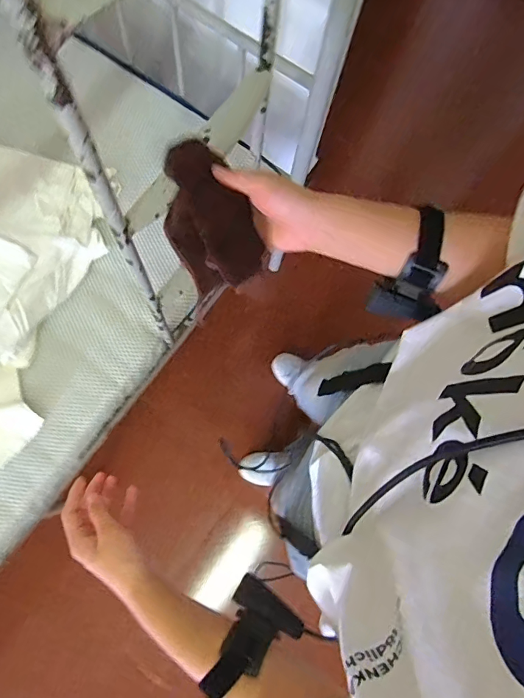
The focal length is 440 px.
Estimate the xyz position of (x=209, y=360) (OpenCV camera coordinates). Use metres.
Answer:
(-0.176, 0.039, 1.416)

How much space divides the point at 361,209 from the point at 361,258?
4.5 centimetres

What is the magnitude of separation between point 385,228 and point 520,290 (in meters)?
0.140

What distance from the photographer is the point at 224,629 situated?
38.3cm

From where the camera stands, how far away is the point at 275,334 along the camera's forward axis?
55.64 inches

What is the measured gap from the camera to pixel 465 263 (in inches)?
15.84

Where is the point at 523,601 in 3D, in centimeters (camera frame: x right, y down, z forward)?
(10.8, 10.5, 18.8)

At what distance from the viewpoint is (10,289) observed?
83.3 centimetres

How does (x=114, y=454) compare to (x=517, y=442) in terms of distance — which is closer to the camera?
(x=517, y=442)

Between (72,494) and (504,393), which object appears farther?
(72,494)

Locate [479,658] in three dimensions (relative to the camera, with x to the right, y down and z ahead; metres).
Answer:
(0.093, 0.135, 0.193)

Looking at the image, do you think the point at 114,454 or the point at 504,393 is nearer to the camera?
the point at 504,393

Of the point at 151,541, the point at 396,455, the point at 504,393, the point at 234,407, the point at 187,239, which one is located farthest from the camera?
the point at 234,407

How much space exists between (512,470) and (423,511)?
71 millimetres

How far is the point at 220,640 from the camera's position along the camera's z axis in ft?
1.213

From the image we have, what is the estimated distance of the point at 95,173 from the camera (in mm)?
392

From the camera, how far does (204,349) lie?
1403mm

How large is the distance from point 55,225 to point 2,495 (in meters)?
0.564

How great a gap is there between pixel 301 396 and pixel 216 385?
560 millimetres

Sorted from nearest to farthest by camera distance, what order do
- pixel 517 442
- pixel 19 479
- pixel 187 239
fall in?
pixel 517 442 < pixel 187 239 < pixel 19 479

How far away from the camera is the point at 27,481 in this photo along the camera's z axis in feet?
2.766

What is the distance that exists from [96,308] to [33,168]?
0.349 m

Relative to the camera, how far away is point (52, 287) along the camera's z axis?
88.6cm
